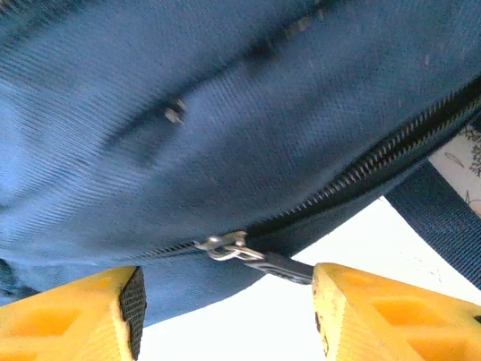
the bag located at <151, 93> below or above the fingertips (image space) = above
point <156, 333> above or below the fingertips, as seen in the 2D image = below
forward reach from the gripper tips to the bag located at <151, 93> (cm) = 0.6
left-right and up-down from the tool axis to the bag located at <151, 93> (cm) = left: 1.7, then up: 5.0
